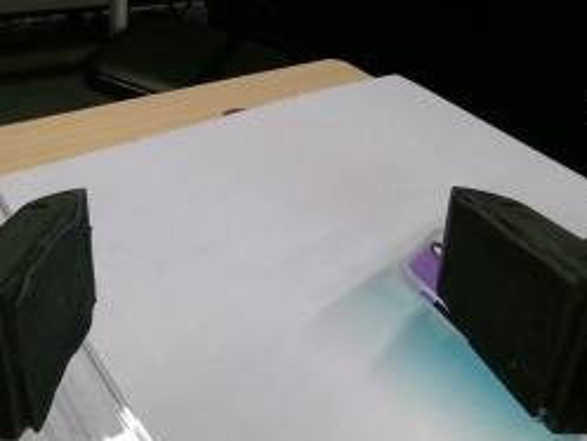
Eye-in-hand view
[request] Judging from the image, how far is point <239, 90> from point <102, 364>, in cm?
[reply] 41.3
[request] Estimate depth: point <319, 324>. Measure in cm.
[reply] 33.9
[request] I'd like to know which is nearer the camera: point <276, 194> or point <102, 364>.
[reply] point <102, 364>
